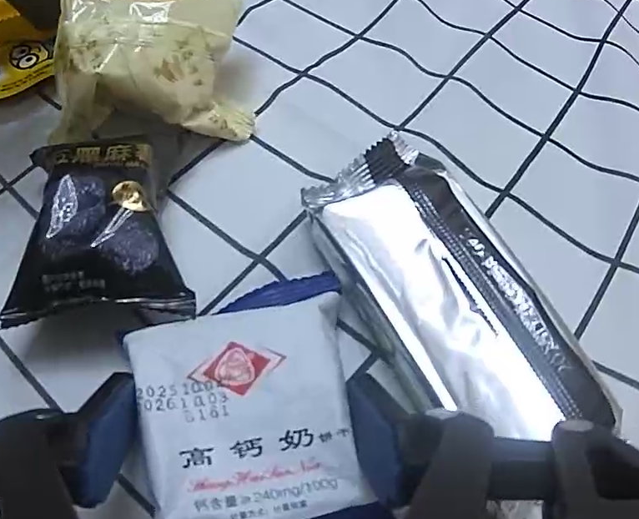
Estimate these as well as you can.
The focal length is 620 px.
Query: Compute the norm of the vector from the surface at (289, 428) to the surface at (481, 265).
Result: about 7.4 cm
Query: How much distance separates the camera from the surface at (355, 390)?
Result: about 13.3 cm
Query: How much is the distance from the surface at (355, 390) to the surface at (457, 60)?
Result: about 17.1 cm
